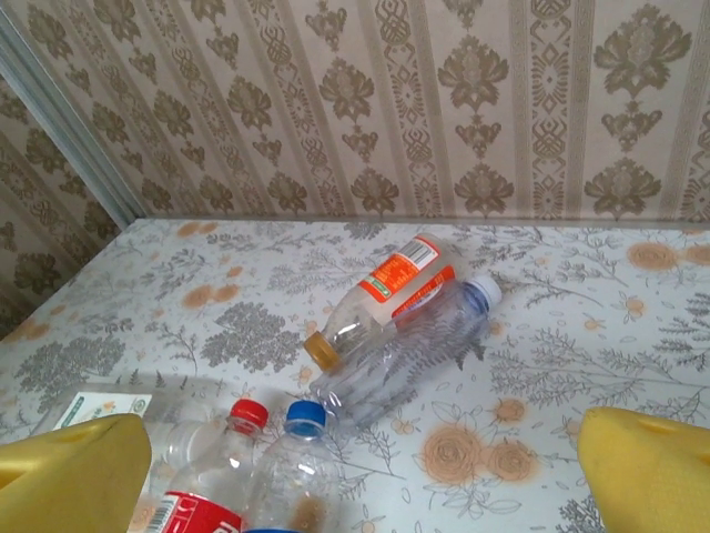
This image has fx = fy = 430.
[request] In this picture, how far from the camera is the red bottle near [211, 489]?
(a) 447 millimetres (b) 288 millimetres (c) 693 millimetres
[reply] b
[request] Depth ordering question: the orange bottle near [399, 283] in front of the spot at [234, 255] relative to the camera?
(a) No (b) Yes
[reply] b
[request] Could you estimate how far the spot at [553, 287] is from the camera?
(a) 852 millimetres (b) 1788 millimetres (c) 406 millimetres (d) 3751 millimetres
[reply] c
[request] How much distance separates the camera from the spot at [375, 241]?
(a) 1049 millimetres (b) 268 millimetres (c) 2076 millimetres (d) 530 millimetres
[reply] d
